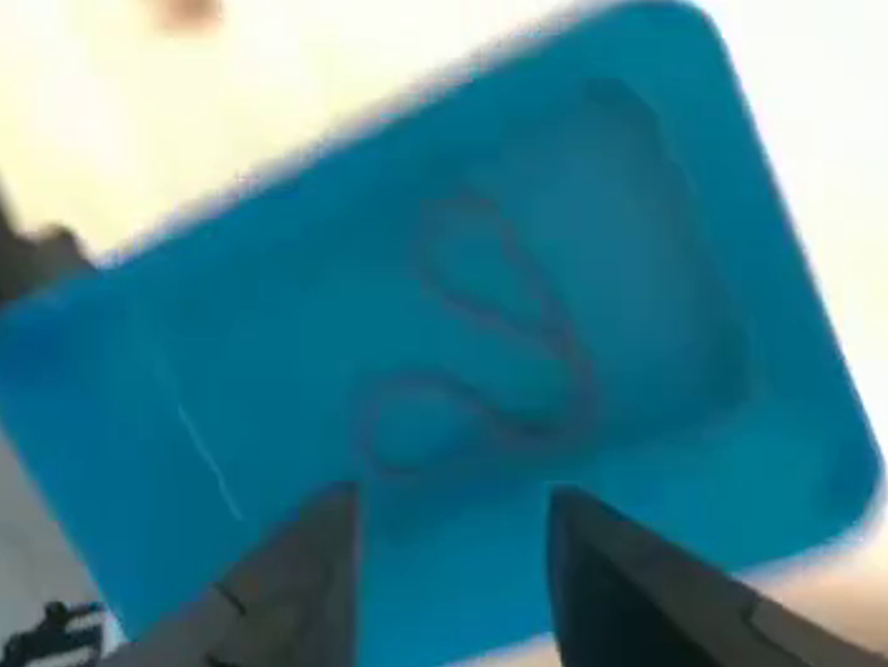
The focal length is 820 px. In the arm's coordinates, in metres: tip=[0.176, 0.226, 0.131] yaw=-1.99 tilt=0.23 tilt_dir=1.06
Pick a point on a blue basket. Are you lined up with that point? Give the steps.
Blue basket: pixel (494, 310)
Where the gripper would land: (526, 287)
Gap right in the image: about -0.008 m
Gap up in the image: about -0.008 m
Image right, in the arm's axes = (cos(yaw), sin(yaw)) = (cos(-1.99), sin(-1.99)) = (-0.407, -0.913)
Image up, in the arm's axes = (-sin(yaw), cos(yaw)) = (0.913, -0.407)
Move = gap right * image right + gap up * image up = -0.008 * (-0.407, -0.913) + (-0.008) * (0.913, -0.407) = (-0.004, 0.011) m
New position = tip + move = (0.176, 0.226) + (-0.004, 0.011) = (0.172, 0.237) m
Distance to move = sqrt((-0.004)^2 + 0.011^2) = 0.012 m
Lined up (within 0.02 m)? 0.012 < 0.02, so yes
